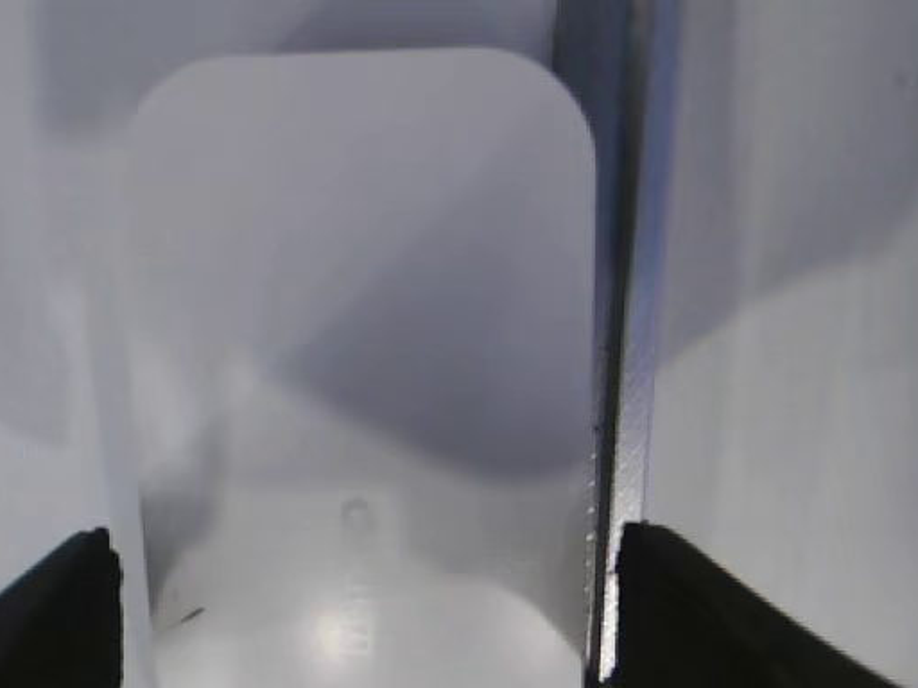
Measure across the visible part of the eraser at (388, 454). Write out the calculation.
Physical size: about 6.1 cm
Endpoints: (142, 456), (590, 453)
Size in the image = sqrt((590 - 142)^2 + (456 - 453)^2) = 448 px
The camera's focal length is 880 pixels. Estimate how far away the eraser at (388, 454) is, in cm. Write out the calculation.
Distance from the camera = focal length * physical size / size in the image = 880 * 6.1 / 448 = 12.0 cm
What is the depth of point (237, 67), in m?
0.108
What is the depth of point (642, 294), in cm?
15.1
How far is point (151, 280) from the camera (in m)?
0.115
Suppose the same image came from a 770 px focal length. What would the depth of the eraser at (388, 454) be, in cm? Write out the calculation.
Distance from the camera = focal length * physical size / size in the image = 770 * 6.1 / 448 = 10.5 cm
